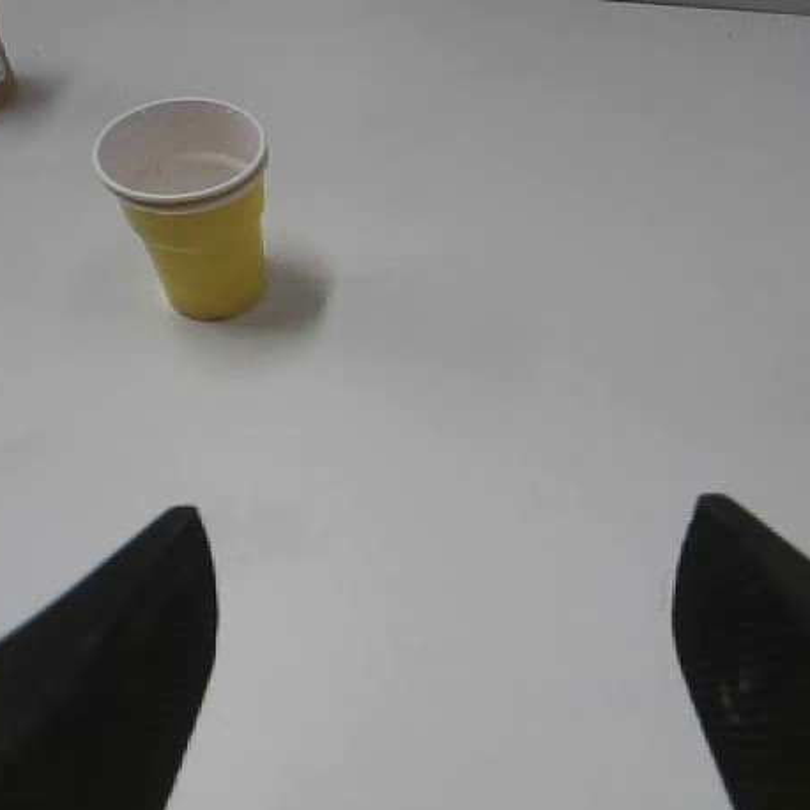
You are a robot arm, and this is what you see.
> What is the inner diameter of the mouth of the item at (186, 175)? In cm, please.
around 6.6 cm
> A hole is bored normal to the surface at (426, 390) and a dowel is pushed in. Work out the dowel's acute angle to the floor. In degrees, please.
around 90°
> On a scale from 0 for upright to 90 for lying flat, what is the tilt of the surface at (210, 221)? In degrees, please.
around 7°
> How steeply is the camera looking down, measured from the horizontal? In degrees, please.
around 53°
